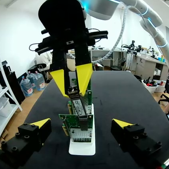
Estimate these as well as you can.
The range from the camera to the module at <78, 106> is 0.120 meters.
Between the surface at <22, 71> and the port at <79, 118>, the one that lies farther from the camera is the surface at <22, 71>.
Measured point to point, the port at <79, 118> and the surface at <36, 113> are 0.300 meters apart.
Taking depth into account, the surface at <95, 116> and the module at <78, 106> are 0.225 meters apart.
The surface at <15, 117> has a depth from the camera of 1.086 meters.
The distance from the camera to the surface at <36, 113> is 0.326 meters.
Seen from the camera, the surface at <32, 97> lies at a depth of 1.642 meters.
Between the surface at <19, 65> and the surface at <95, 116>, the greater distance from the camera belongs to the surface at <19, 65>.
